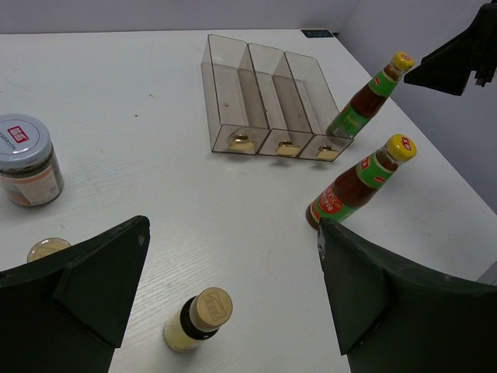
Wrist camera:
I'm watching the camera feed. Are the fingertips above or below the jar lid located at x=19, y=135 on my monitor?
The fingertips appear below the jar lid located at x=19, y=135 in the picture.

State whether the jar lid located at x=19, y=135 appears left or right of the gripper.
Looks like left.

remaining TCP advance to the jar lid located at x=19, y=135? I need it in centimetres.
I'd say 14.8 centimetres.

